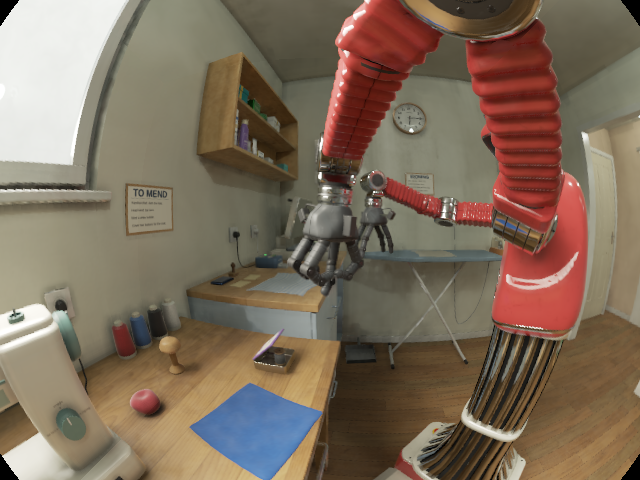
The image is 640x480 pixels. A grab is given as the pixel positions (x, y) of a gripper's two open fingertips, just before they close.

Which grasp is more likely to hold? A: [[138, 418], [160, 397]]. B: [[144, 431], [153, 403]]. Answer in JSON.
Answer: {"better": "A", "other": "finger_hits_object"}

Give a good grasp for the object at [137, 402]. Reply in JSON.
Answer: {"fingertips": [[130, 413], [163, 400]]}

